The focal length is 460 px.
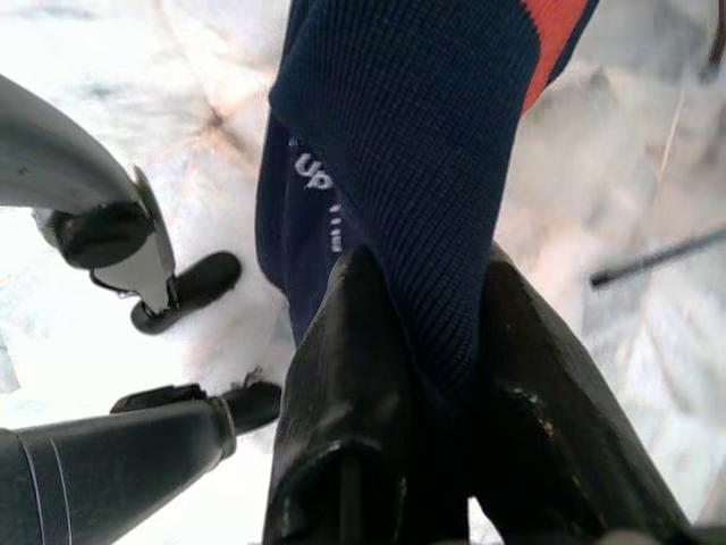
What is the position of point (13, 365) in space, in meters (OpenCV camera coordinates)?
(-0.556, 0.159, 0.721)

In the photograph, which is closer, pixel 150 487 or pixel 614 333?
pixel 150 487

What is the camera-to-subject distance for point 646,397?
80.8 cm

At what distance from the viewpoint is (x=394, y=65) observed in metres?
0.06

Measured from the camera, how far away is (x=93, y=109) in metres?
0.80

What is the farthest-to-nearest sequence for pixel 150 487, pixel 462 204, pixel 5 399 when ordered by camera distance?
1. pixel 5 399
2. pixel 150 487
3. pixel 462 204

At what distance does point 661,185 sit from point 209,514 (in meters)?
0.99

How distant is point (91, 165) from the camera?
0.35 metres

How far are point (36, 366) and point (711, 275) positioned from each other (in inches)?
46.84

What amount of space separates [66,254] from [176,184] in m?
0.43

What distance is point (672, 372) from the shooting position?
2.679 feet

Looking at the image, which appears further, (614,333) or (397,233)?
(614,333)

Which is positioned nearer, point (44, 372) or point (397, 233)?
point (397, 233)

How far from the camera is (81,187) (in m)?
0.35

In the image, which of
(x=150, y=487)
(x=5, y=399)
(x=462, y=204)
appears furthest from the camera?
(x=5, y=399)

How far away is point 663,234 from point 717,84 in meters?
0.34

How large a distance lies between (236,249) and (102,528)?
1.831 feet

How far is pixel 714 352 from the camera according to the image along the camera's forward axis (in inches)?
32.53

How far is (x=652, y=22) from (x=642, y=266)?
527 millimetres

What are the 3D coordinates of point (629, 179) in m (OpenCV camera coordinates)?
(0.510, -0.163, 0.864)

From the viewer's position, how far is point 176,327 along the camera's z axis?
741 mm

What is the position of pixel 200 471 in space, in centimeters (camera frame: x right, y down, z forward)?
(-12.7, 16.1, 35.4)

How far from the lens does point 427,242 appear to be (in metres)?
0.06
